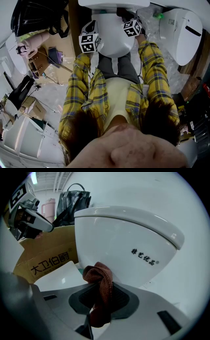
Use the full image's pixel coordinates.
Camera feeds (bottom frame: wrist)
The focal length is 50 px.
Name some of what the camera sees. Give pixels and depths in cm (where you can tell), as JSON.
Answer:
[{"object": "cardboard box", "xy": [45, 260]}, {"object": "reddish-brown cloth", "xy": [98, 277], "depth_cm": 10.5}, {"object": "white toilet tank", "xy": [131, 234], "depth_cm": 6.7}]

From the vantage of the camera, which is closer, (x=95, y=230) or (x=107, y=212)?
(x=107, y=212)

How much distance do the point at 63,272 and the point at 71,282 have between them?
0.08 m

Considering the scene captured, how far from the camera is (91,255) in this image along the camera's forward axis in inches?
6.82

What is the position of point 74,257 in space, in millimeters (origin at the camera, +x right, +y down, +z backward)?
(-277, 6, -408)

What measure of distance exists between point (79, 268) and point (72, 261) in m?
0.07

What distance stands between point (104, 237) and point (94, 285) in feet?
0.34

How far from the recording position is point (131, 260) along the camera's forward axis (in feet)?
0.27

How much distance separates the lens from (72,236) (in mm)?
310

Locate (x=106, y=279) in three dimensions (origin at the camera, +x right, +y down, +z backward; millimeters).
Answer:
(3, 45, -95)

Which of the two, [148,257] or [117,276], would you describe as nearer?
[148,257]

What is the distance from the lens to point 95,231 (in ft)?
0.38

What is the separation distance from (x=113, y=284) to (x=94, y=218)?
0.498 feet

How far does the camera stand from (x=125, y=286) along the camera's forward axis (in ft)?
0.25

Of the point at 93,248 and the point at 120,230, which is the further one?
the point at 93,248

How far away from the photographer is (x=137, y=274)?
0.09 meters

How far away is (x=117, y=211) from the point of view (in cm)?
6.4

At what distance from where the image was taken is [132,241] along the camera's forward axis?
0.228 feet
